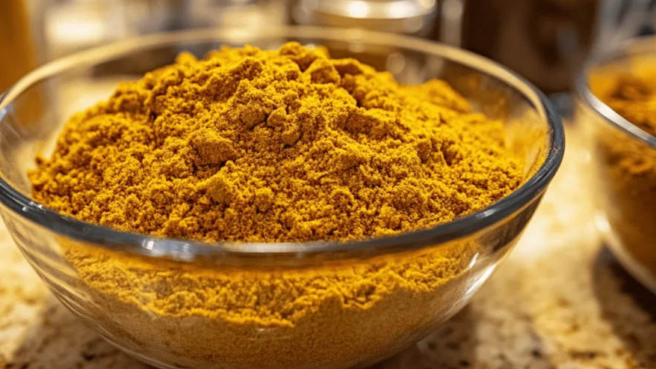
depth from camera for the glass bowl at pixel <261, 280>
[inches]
About 9.8 inches.
